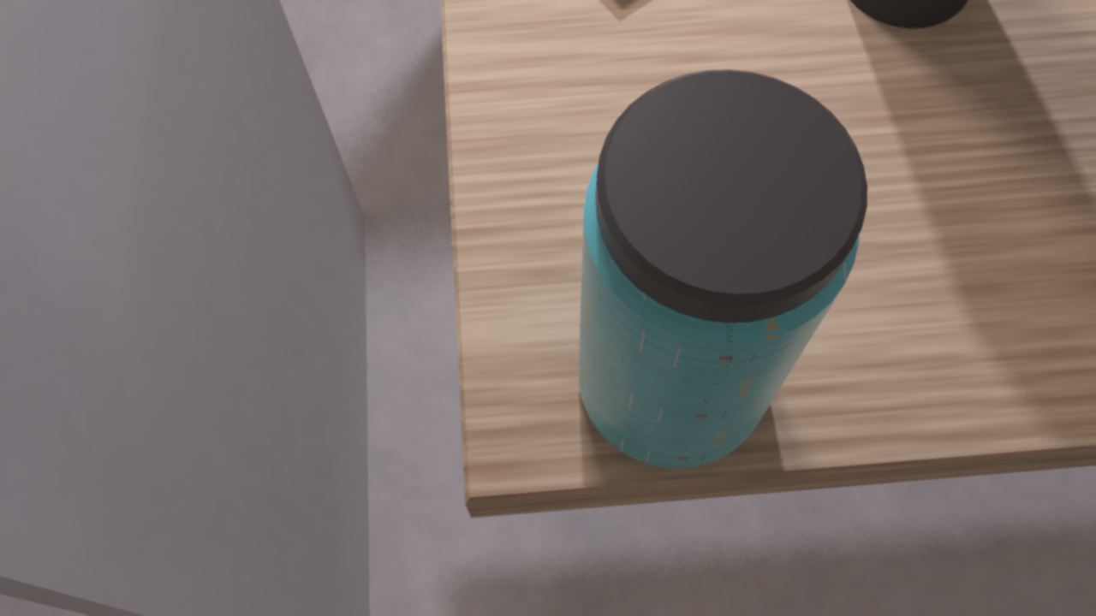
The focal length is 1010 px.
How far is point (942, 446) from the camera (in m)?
0.373
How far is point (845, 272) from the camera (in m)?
0.254
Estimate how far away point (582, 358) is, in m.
0.340
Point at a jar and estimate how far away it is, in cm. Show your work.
Location: (710, 259)
Edges: (583, 222), (826, 313)
Size in the image = √((826 − 583)² + (313 − 222)²) = 259 px
Real size ≈ 6.5 cm
Depth = focal length × real size ÷ size in the image = 1010 × 6.5 ÷ 259 = 25.3 cm
